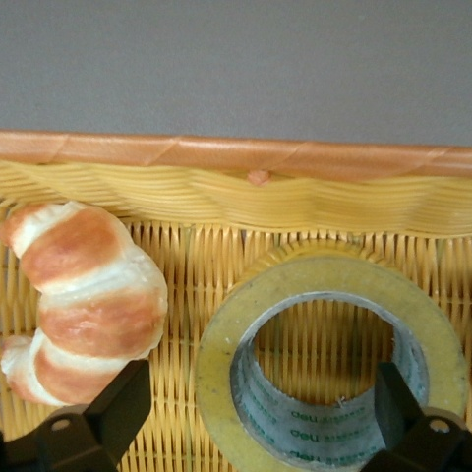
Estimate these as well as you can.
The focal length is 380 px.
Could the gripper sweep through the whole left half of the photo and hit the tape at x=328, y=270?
no
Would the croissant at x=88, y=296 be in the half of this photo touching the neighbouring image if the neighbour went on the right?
no
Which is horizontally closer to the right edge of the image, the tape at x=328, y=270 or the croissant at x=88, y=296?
the tape
